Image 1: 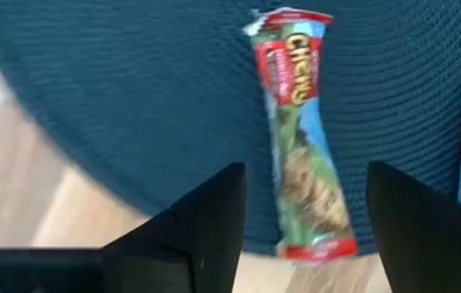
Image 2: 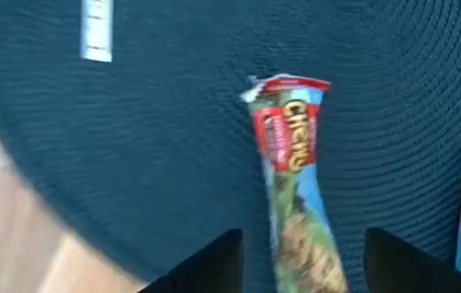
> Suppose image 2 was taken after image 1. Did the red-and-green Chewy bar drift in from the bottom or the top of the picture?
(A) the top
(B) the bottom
A
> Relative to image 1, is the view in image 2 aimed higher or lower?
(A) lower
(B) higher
B
